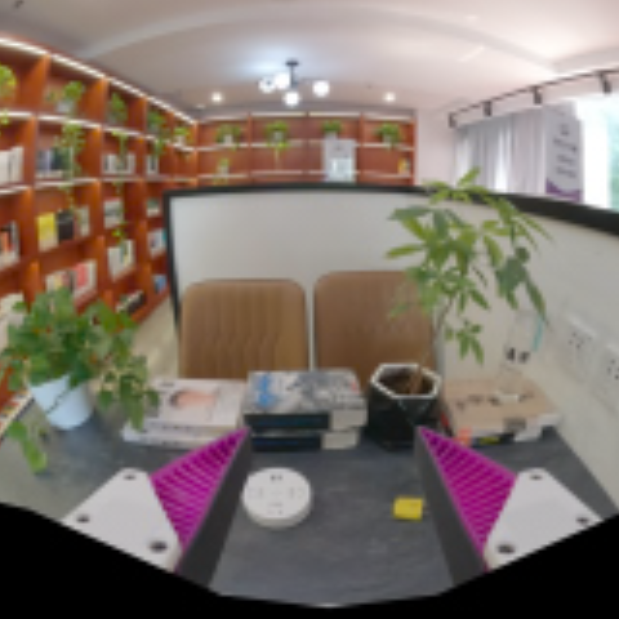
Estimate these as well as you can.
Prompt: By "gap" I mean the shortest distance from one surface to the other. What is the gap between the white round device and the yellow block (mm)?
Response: 119mm

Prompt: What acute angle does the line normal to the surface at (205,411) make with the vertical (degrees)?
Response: 1°

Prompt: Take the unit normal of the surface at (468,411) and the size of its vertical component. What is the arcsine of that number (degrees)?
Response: 88°

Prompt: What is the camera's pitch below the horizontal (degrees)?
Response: 22°

